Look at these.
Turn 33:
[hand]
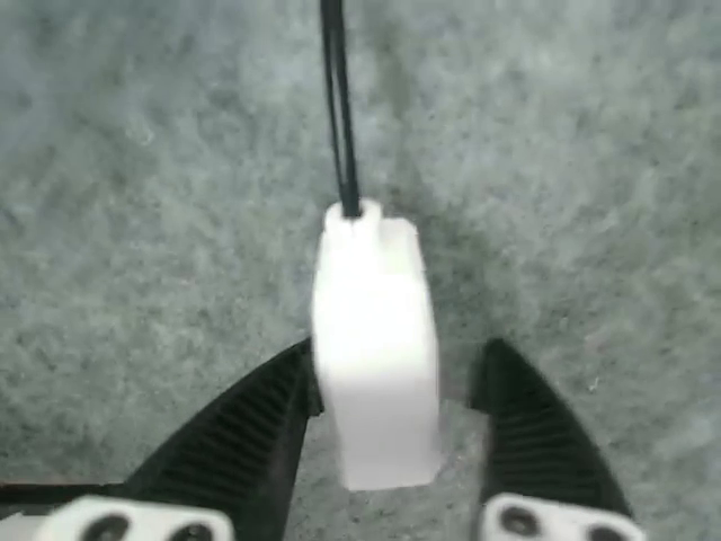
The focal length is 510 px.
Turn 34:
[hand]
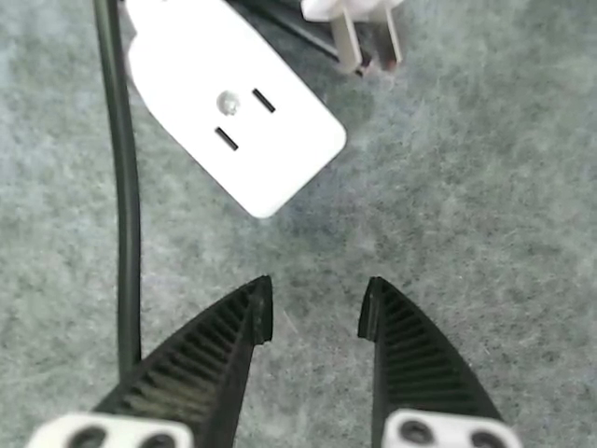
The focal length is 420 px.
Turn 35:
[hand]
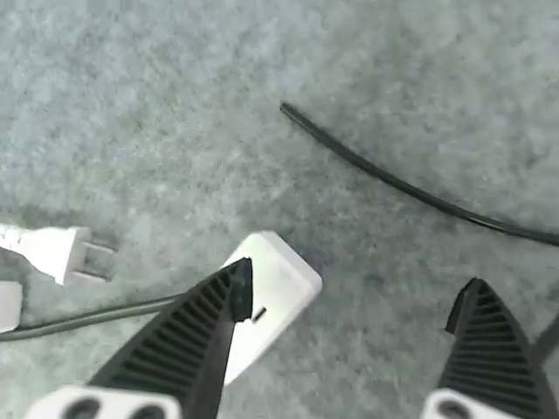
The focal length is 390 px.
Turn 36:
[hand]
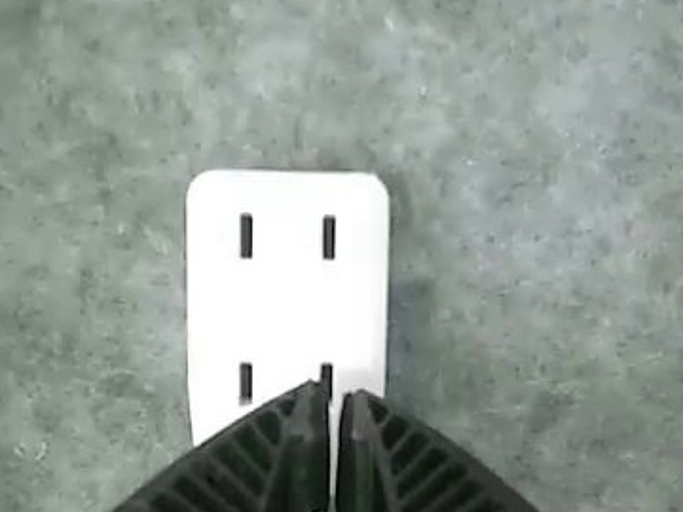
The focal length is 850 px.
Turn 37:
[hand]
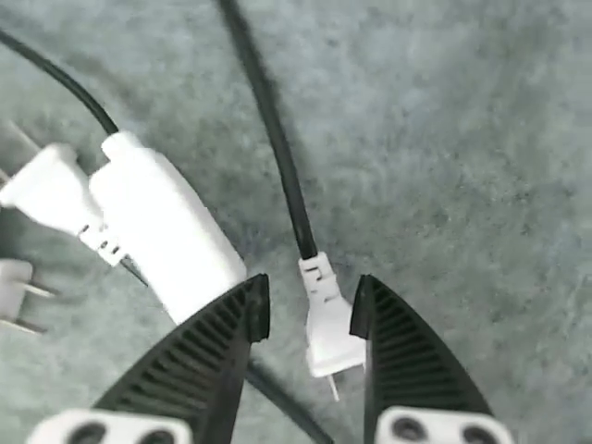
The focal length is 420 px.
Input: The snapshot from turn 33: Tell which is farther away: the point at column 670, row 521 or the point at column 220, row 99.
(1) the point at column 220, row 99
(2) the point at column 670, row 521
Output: (2) the point at column 670, row 521
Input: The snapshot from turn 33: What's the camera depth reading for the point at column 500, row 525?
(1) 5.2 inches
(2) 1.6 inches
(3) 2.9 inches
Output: (3) 2.9 inches
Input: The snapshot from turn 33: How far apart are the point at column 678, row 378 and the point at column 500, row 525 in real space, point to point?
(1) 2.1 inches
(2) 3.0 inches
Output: (2) 3.0 inches
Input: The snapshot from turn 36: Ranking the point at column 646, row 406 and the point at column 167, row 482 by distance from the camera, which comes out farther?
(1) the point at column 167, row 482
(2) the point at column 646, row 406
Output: (2) the point at column 646, row 406
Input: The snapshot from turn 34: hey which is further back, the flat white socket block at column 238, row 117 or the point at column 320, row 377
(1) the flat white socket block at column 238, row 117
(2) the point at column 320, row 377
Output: (2) the point at column 320, row 377
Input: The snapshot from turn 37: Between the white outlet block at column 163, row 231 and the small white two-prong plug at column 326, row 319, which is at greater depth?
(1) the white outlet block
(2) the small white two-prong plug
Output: (2) the small white two-prong plug
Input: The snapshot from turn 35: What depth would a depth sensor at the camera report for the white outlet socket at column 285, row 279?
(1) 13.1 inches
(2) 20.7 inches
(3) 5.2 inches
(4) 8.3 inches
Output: (3) 5.2 inches
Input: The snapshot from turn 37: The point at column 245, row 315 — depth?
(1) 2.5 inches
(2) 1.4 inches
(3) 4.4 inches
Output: (3) 4.4 inches
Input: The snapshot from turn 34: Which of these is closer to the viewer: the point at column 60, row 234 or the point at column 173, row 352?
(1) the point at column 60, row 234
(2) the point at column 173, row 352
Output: (2) the point at column 173, row 352
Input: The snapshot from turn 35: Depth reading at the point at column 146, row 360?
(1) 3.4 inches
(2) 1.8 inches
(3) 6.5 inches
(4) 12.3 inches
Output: (1) 3.4 inches
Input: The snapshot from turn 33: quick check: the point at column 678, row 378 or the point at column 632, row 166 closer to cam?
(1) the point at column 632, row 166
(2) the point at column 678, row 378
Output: (1) the point at column 632, row 166
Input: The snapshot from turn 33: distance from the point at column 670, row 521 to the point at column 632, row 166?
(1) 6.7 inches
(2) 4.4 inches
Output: (2) 4.4 inches
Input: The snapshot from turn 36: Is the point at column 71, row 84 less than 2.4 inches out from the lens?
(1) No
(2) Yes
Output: (1) No
